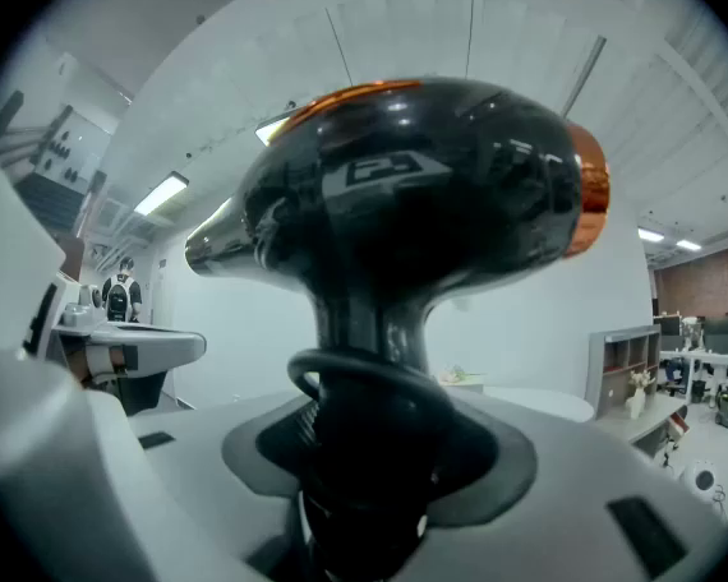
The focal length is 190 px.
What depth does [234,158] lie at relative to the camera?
4.638 feet

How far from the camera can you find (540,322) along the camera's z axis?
2.992ft

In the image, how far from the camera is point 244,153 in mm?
1380

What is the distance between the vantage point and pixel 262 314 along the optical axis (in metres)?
1.230

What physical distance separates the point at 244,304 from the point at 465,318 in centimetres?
148.0

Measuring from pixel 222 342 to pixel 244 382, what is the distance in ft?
1.166

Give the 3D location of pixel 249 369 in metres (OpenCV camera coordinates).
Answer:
(-0.796, 0.542, 1.195)

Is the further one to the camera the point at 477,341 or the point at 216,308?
the point at 216,308

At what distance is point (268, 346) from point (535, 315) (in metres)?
1.708

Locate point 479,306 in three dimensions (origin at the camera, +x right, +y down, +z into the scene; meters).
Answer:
(0.687, 0.098, 1.032)

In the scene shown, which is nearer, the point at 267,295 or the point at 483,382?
the point at 483,382

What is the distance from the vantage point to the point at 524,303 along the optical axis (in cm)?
95.8

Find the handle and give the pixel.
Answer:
(359,347)

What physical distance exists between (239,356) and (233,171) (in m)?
1.683

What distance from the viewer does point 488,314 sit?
1011 millimetres

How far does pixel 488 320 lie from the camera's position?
1.006 meters

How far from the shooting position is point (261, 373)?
3.834ft
